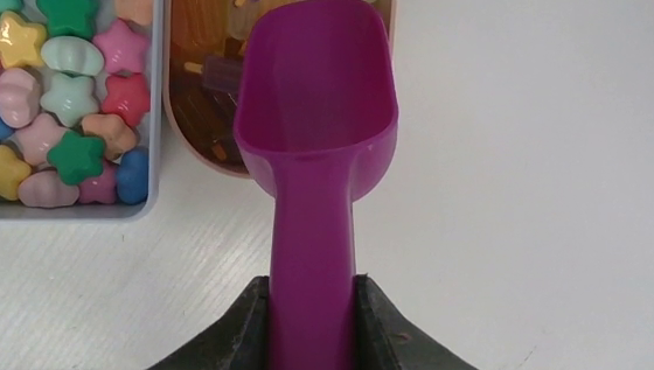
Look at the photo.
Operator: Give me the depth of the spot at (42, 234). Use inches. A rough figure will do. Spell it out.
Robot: Nine inches.
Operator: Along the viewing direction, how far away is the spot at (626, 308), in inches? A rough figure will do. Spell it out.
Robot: Fifteen inches.
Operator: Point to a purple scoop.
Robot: (319, 82)
